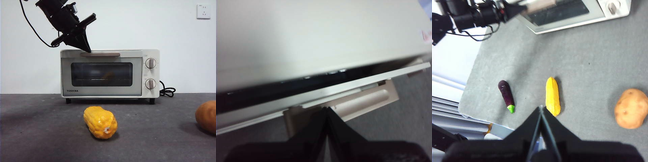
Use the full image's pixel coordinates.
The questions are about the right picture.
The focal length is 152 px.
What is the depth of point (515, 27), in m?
0.834
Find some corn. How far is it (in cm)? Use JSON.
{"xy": [553, 96], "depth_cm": 48.4}
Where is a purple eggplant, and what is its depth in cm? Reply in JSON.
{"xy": [506, 95], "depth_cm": 63.3}
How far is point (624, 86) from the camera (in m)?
0.405
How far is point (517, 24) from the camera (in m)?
0.826
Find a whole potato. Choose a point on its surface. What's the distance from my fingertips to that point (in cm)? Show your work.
Where the fingertips would meet: pixel (542, 109), depth ≈ 13.4 cm
Whole potato: pixel (631, 108), depth ≈ 32.9 cm
Forward = object depth − fingertip depth = 32.9 − 13.4 = 19.5 cm
Right of the fingertips ≈ 19.1 cm
Down from the fingertips ≈ 3.5 cm
Total distance = √(forward² + right² + down²) = √(19.5² + 19.1² + 3.5²) = 27.5 cm
